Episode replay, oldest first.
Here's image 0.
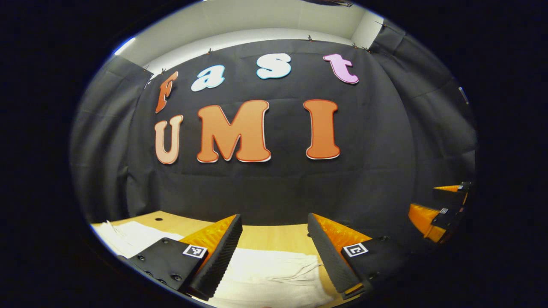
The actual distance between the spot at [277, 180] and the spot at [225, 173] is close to 9.8 inches.
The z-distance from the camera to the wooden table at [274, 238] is 21.6 inches.
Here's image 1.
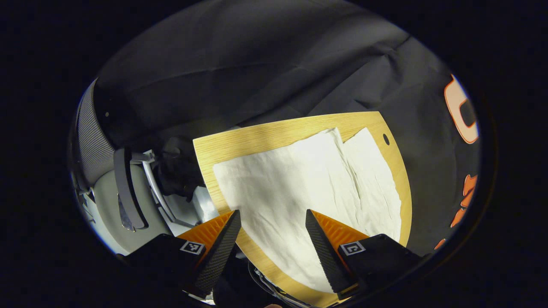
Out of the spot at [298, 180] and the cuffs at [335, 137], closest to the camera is the spot at [298, 180].
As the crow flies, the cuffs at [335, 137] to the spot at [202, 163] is 9.6 inches.
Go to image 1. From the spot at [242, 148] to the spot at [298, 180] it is 4.0 inches.
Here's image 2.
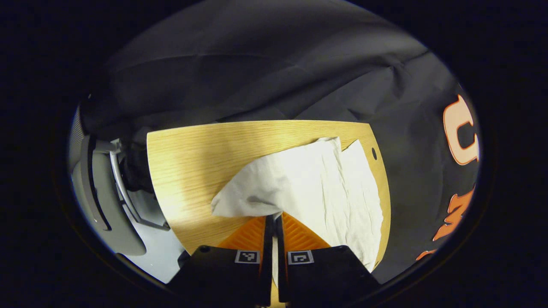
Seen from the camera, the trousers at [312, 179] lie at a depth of 7.8 inches.
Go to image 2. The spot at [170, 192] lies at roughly 4.1 inches from the camera.
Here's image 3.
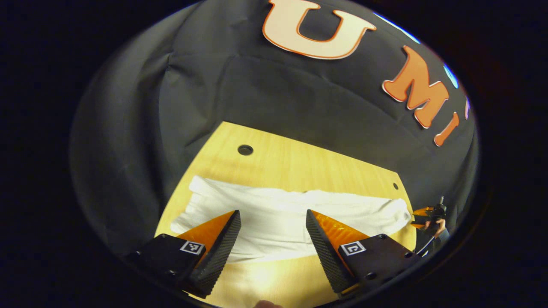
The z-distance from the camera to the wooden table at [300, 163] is 19.3 inches.
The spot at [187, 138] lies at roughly 17.1 inches from the camera.
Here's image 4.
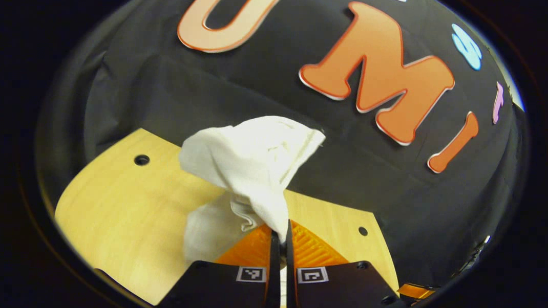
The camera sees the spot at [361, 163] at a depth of 17.6 inches.
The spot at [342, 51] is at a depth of 10.5 inches.
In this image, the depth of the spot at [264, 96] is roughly 14.4 inches.
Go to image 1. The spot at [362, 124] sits 13.0 inches from the camera.
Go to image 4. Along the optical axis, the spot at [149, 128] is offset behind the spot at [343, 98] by 6.4 inches.
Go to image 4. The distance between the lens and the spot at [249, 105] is 15.3 inches.
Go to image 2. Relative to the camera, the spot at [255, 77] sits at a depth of 17.4 inches.
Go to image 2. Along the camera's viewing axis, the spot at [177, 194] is 4.3 inches out.
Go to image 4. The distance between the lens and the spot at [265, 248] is 3.4 inches.
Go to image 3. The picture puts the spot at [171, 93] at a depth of 12.3 inches.
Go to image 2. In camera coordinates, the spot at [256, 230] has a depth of 3.8 inches.
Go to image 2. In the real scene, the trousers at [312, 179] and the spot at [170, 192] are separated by 7.3 inches, point to point.
